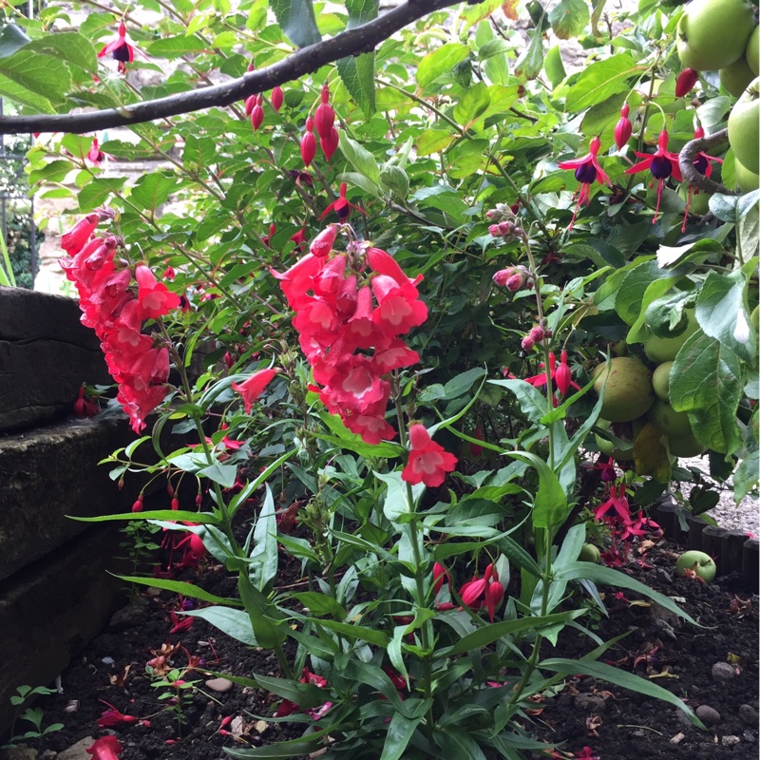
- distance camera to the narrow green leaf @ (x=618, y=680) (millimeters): 741
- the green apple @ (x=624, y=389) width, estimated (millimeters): 57
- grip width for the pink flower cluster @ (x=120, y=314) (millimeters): 83
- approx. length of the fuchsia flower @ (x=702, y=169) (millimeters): 84
